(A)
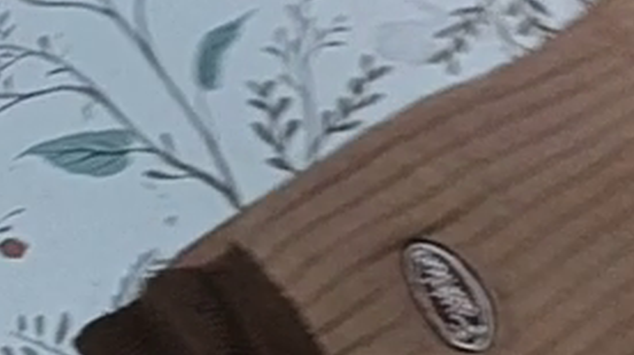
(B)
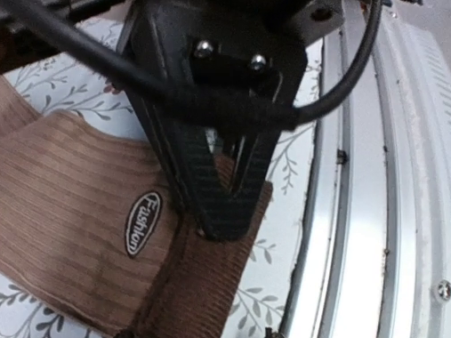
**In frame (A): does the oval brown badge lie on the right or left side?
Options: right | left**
right

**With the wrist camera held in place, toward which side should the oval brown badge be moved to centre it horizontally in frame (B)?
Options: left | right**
right

